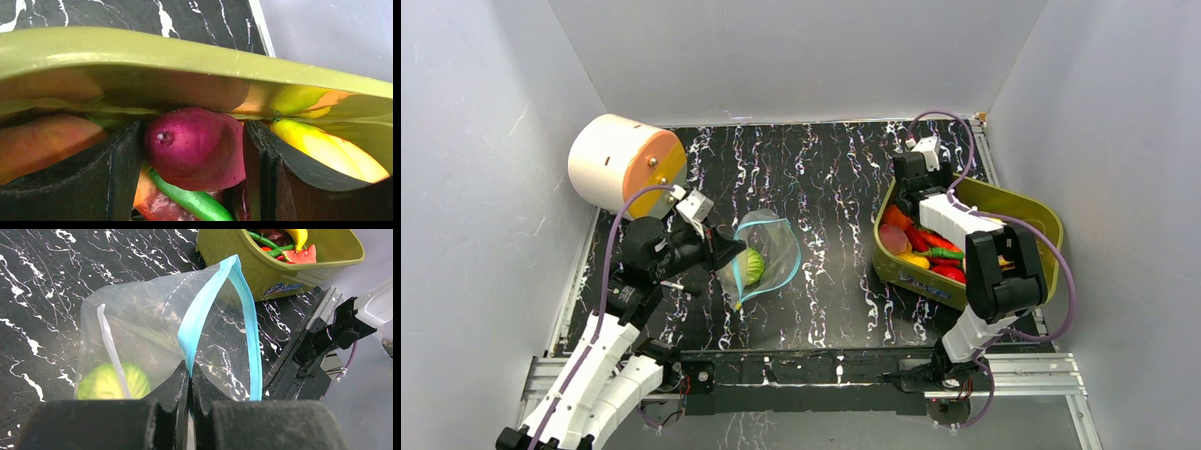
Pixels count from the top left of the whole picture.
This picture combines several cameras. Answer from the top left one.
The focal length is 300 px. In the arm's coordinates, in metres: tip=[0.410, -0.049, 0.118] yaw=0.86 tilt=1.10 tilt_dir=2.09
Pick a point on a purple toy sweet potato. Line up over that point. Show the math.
Purple toy sweet potato: at (195, 130)
Spot straight below the gripper: (193, 126)
Gap right in the image ≈ -0.007 m
Gap up in the image ≈ -0.002 m
Image right, in the arm's axes = (cos(yaw), sin(yaw)) = (cos(0.86), sin(0.86)) = (0.652, 0.758)
Image up, in the arm's axes = (-sin(yaw), cos(yaw)) = (-0.758, 0.652)
Move = gap right * image right + gap up * image up = -0.007 * (0.652, 0.758) + (-0.002) * (-0.758, 0.652) = (-0.003, -0.007) m
Target = tip + move = (0.410, -0.049) + (-0.003, -0.007) = (0.407, -0.056) m
Distance to move = sqrt((-0.003)^2 + (-0.007)^2) = 0.008 m
Lined up to begin with (within 0.02 m)? 0.008 < 0.02, so yes
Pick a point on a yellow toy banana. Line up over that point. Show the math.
Yellow toy banana: at (323, 147)
Spot straight below the gripper: (193, 126)
Gap right in the image ≈ 0.115 m
Gap up in the image ≈ -0.016 m
Image right, in the arm's axes = (cos(yaw), sin(yaw)) = (cos(0.86), sin(0.86)) = (0.652, 0.758)
Image up, in the arm's axes = (-sin(yaw), cos(yaw)) = (-0.758, 0.652)
Move = gap right * image right + gap up * image up = 0.115 * (0.652, 0.758) + (-0.016) * (-0.758, 0.652) = (0.087, 0.077) m
Target = tip + move = (0.410, -0.049) + (0.087, 0.077) = (0.497, 0.028) m
Distance to move = sqrt(0.087^2 + 0.077^2) = 0.116 m
Lined up to begin with (within 0.02 m)? 0.116 >= 0.02, so no
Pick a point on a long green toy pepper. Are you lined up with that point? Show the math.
Long green toy pepper: at (192, 203)
Spot straight below the gripper: (193, 126)
Gap right in the image ≈ 0.025 m
Gap up in the image ≈ -0.049 m
Image right, in the arm's axes = (cos(yaw), sin(yaw)) = (cos(0.86), sin(0.86)) = (0.652, 0.758)
Image up, in the arm's axes = (-sin(yaw), cos(yaw)) = (-0.758, 0.652)
Move = gap right * image right + gap up * image up = 0.025 * (0.652, 0.758) + (-0.049) * (-0.758, 0.652) = (0.053, -0.013) m
Target = tip + move = (0.410, -0.049) + (0.053, -0.013) = (0.463, -0.062) m
Distance to move = sqrt(0.053^2 + (-0.013)^2) = 0.055 m
Lined up (within 0.02 m)? 0.055 >= 0.02, so no
